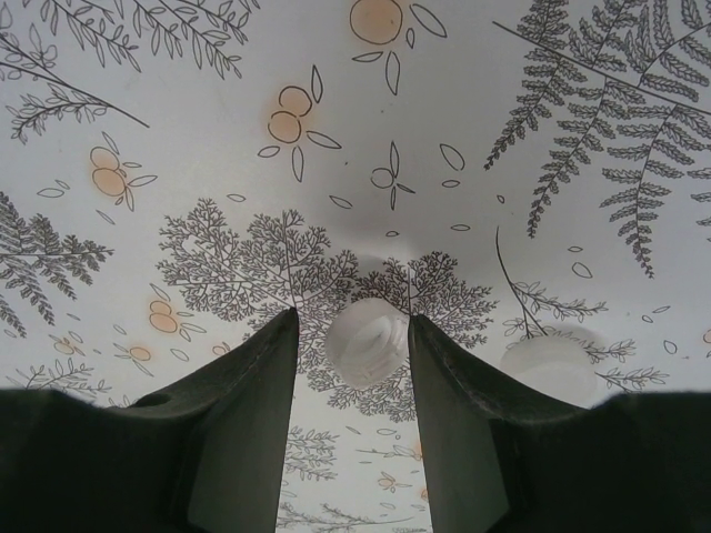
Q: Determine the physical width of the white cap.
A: 31 mm or so.
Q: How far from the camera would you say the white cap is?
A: Its depth is about 140 mm.
